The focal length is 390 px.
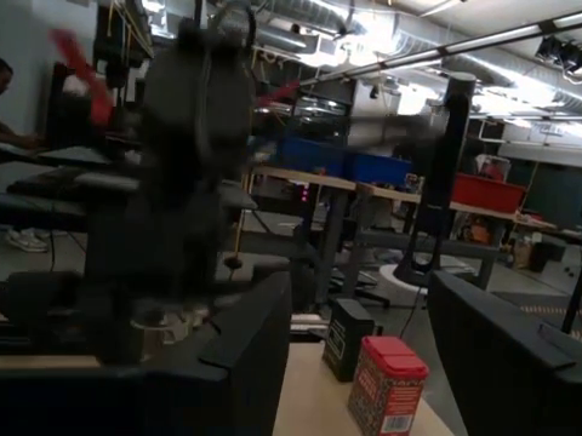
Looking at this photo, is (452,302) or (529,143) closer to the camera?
(452,302)

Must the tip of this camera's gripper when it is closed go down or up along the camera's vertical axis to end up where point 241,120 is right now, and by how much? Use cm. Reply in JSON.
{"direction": "up", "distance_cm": 7.9}

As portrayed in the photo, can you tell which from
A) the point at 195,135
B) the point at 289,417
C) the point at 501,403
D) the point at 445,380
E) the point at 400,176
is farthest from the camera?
the point at 400,176

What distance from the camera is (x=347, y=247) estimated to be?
10.107 ft

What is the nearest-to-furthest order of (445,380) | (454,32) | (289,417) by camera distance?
1. (289,417)
2. (445,380)
3. (454,32)

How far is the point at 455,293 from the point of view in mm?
86

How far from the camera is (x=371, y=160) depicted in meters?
2.772

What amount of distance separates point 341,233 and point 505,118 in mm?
3255

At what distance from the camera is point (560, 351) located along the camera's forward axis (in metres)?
0.059

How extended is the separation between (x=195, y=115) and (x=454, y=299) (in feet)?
0.635

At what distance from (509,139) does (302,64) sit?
2.866 metres

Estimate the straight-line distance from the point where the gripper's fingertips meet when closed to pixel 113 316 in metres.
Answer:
0.202

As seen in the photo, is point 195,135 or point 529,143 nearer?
point 195,135

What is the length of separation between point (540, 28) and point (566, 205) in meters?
2.375

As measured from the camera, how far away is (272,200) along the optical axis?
326.7 cm

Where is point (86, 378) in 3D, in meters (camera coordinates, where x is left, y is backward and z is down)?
(0.018, -0.037, 0.014)

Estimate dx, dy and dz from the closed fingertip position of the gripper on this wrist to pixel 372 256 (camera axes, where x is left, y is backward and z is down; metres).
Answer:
(-0.601, -2.831, 0.268)

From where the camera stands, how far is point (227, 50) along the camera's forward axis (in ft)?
0.850

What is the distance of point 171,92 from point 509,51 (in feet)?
17.595

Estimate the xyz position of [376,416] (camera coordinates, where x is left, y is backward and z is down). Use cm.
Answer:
(-8.2, -36.7, 18.9)

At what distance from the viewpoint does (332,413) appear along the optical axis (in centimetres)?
40.2

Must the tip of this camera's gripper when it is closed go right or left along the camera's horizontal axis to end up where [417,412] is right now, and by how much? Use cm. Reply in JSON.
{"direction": "right", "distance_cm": 12.1}

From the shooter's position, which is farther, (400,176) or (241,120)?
(400,176)

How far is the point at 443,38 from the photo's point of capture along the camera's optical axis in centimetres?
436.6

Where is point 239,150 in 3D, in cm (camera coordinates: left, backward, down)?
(3.2, -25.5, -4.3)

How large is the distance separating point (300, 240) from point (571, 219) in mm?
3216

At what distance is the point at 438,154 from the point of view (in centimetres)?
177.8
